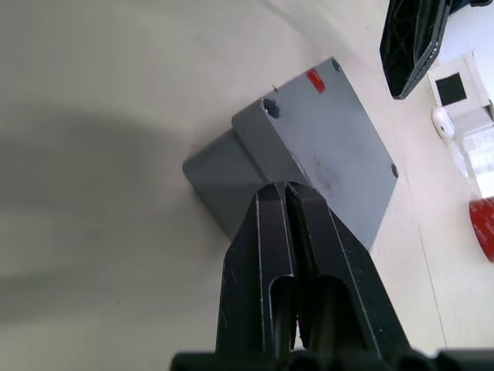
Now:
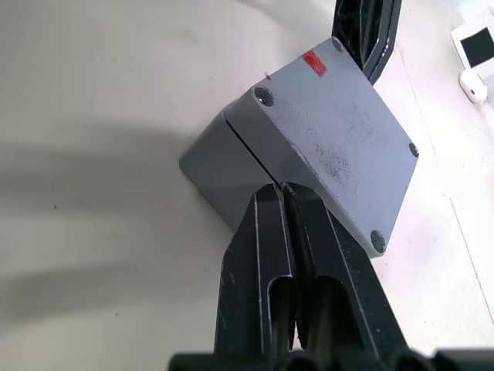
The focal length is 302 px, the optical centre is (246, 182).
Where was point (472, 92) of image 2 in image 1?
[442, 128]
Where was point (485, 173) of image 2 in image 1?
[447, 204]
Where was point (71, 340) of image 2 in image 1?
[64, 340]
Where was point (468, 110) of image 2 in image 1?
[437, 144]
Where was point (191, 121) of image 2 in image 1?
[197, 127]
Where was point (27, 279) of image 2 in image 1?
[24, 274]
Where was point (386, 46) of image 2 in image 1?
moved
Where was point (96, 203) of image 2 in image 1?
[99, 200]
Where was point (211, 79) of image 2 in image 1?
[217, 88]
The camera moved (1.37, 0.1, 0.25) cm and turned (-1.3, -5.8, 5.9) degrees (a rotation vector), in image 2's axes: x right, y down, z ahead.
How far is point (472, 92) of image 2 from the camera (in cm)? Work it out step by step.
In image 1: (442, 128)
Lens distortion: too large to triangulate
Depth by eye: about 41.4 cm
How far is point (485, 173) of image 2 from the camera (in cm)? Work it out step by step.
In image 1: (447, 204)
Lens distortion: too large to triangulate
Depth by eye: about 35.7 cm
